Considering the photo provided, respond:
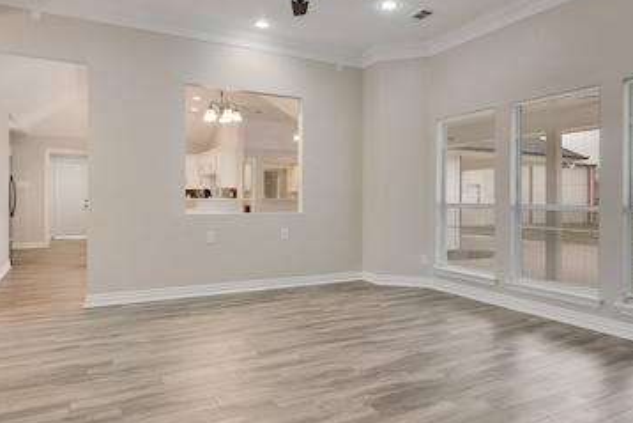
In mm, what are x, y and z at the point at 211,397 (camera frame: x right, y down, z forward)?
(-607, 1077, 2708)

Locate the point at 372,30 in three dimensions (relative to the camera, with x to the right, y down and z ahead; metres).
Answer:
(0.68, -2.19, 5.32)

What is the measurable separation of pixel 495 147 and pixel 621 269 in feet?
5.81

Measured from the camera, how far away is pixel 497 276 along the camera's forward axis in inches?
194

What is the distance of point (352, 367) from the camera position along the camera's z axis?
3.14 metres

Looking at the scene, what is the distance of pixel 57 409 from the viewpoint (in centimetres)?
258

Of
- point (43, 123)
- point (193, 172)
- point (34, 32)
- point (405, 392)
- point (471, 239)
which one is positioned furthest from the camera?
point (193, 172)

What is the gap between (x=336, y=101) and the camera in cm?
615

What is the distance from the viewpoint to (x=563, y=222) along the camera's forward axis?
4.39m

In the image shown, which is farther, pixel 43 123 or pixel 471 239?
pixel 43 123

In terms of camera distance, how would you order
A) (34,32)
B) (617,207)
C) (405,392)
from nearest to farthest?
(405,392), (617,207), (34,32)

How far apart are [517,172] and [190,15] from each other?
13.0 ft

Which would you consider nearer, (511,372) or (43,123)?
(511,372)

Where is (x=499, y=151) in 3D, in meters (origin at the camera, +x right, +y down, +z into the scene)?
(2.03, -0.67, 4.86)

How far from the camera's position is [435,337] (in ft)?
12.5

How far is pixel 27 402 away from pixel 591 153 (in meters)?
4.73

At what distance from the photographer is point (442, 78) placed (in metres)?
5.59

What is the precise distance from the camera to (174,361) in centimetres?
328

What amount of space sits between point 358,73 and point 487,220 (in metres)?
2.72

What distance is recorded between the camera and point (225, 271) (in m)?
5.54

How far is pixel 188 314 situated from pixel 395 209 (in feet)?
9.53

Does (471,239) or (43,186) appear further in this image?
(43,186)

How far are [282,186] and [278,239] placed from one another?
5.80 m
